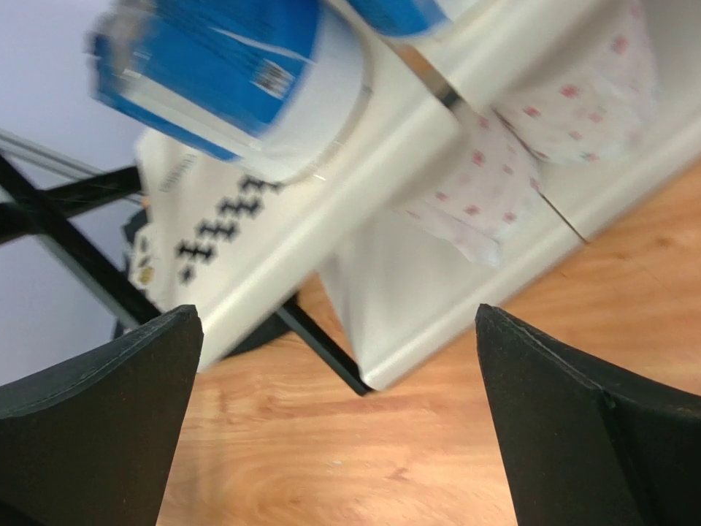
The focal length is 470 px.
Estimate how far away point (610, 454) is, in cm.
7.2
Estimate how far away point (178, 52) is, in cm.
18.7
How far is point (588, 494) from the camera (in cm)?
7.9
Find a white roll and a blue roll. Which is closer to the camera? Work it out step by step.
White roll: at (491, 186), depth ≈ 34.2 cm
Blue roll: at (227, 77), depth ≈ 19.8 cm
Comparison: 19.8 < 34.2
Closer: blue roll
